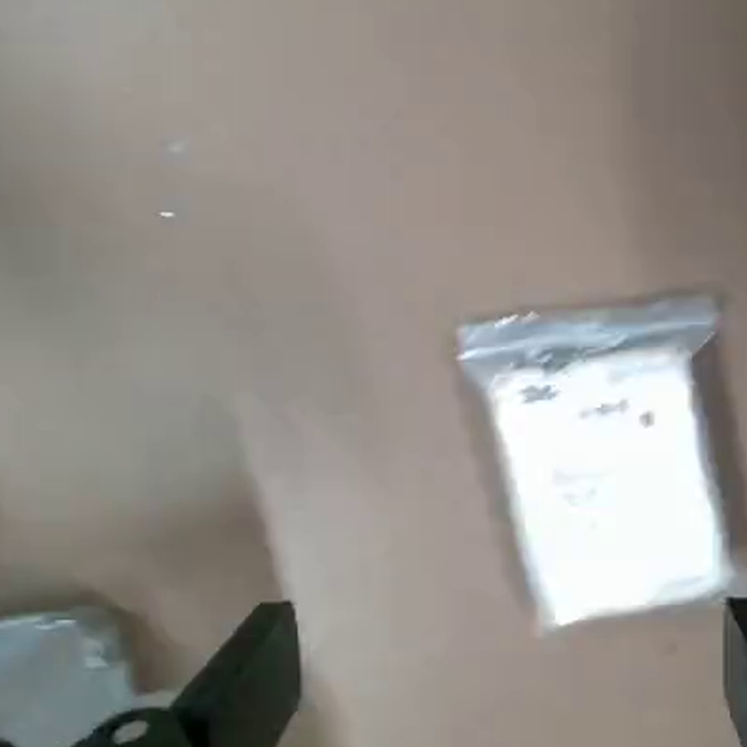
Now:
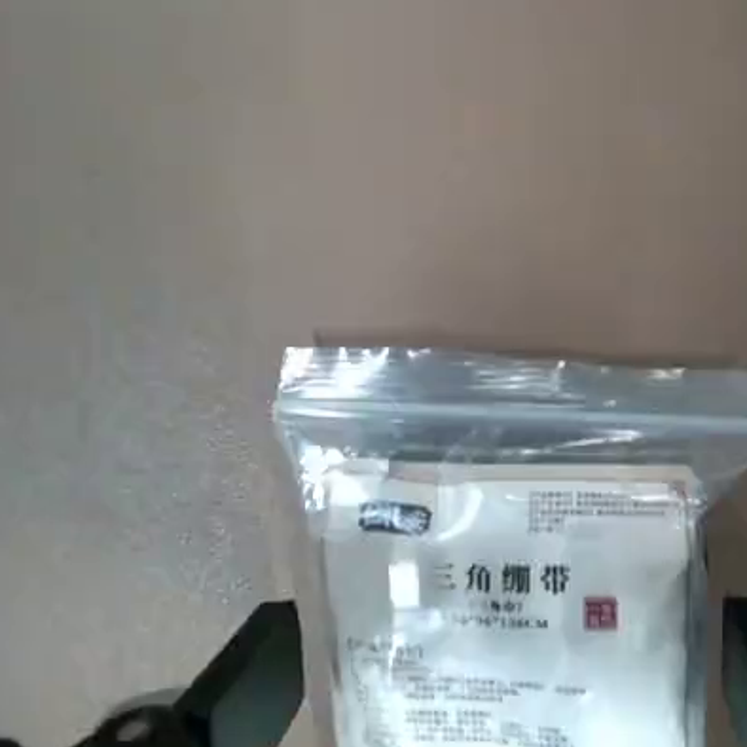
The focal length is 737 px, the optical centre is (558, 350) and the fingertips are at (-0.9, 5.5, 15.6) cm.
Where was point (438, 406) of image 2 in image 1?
[550, 337]
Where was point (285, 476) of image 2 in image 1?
[470, 394]
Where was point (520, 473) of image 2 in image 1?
[595, 363]
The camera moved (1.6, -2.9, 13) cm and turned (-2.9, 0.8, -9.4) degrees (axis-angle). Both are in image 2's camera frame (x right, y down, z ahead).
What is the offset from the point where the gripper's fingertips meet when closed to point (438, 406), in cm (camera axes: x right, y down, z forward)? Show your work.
In image 1: (550, 337)
Lens distortion: small
Corrected for the turn = (550, 337) rotated by (2.9, -0.8, 9.4) degrees = (545, 298)
Disparity in y = 298 - 406 = -108 px
Pixels from centre = 298 - 350 = -52 px
Depth = (focal length × move down - pixels from centre × move ahead) / disparity = (737 × (-2.9) - (-52) × 13) / (-108) = (-2137.3 - (-676)) / (-108) = -1461.3 / (-108) = 13.5 cm
Right of the camera = (x - centre x) × depth / focal length = (438 - 558) × 13.5 / 737 = -2.2 cm
Down from the camera = (y - centre y) × depth / focal length = (406 - 350) × 13.5 / 737 = 1.0 cm
From the fingertips = (right, down, depth) - fingertips = (-2.2, 1.0, 13.5) - (-0.9, 5.5, 15.6) = (-1.3, -4.5, -2.1) cm
Between the fingers? no
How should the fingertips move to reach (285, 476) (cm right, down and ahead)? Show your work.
In image 1: (470, 394)
Lens distortion: small
Corrected for the turn = (470, 394) rotated by (2.9, -0.8, 9.4) degrees = (457, 341)
Disparity in x = 457 - 285 = 172 px
Pixels from centre = 457 - 558 = -101 px
Depth = (focal length × move right - pixels from centre × move ahead) / disparity = (737 × 1.6 - (-101) × 13) / 172 = (1179.2 - (-1313)) / 172 = 2492.2 / 172 = 14.5 cm
Right of the camera = (x - centre x) × depth / focal length = (285 - 558) × 14.5 / 737 = -5.4 cm
Down from the camera = (y - centre y) × depth / focal length = (476 - 350) × 14.5 / 737 = 2.5 cm
From the fingertips = (right, down, depth) - fingertips = (-5.4, 2.5, 14.5) - (-0.9, 5.5, 15.6) = (-4.5, -3.0, -1.1) cm
Between the fingers? no
